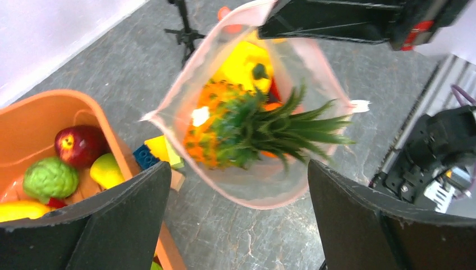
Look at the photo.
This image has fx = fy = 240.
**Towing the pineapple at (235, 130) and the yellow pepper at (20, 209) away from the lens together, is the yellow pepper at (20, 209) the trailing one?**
no

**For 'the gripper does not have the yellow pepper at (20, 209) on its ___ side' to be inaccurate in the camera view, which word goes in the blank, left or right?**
left

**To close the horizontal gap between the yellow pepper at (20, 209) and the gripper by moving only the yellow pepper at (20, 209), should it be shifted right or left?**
right

